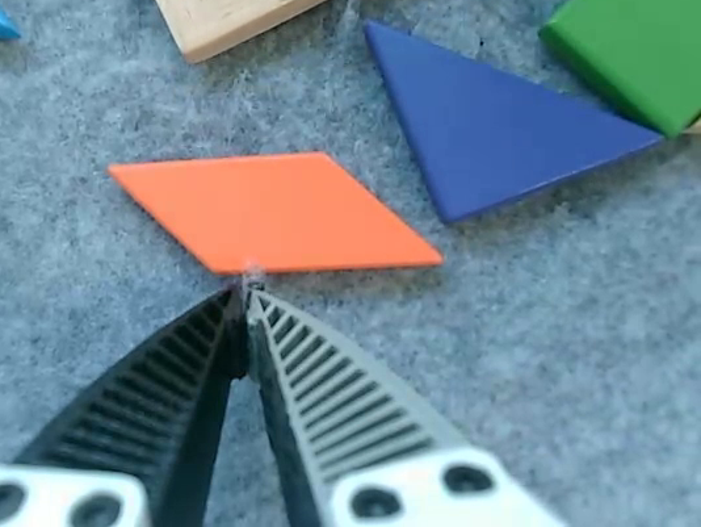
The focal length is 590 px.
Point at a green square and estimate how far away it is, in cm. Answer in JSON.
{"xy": [636, 21], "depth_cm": 12.1}
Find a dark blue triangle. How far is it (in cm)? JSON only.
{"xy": [491, 120], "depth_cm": 12.3}
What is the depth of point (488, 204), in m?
0.122
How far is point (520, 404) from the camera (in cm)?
12.6
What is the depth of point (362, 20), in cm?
13.6
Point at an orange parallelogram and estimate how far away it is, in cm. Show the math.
Pixel: (275, 213)
Edge pixels: (273, 155), (278, 272)
Size in the image = √((278 − 273)² + (272 − 155)²) = 117 px
Physical size ≈ 2.5 cm
Distance from the camera = focal length × physical size ÷ size in the image = 590 × 2.5 ÷ 117 = 12.6 cm
